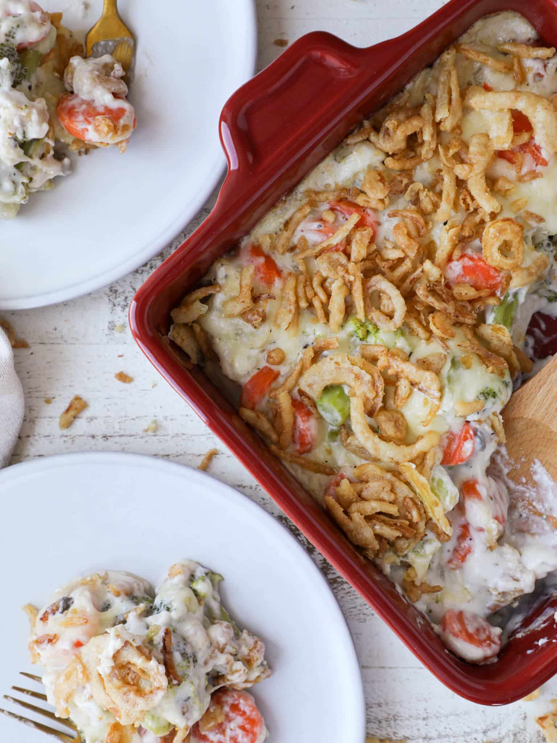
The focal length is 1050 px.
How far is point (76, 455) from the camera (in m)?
0.512
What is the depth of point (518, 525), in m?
0.468
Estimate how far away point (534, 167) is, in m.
0.442
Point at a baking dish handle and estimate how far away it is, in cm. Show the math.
Position in the image: (294, 105)
Edge pixels: (224, 184), (399, 37)
Apparent span = sqrt((399 - 224)^2 + (184 - 37)^2) = 229 px
True span: about 9.4 cm
Distance = focal length * true span / apparent span = 1050 * 9.4 / 229 = 43.1 cm
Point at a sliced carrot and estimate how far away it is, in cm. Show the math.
Position in the image: (86, 115)
Edge pixels: (58, 114), (136, 119)
Apparent span = sqrt((136 - 58)^2 + (119 - 114)^2) = 78 px
True span: about 3.6 cm
Distance = focal length * true span / apparent span = 1050 * 3.6 / 78 = 48.5 cm
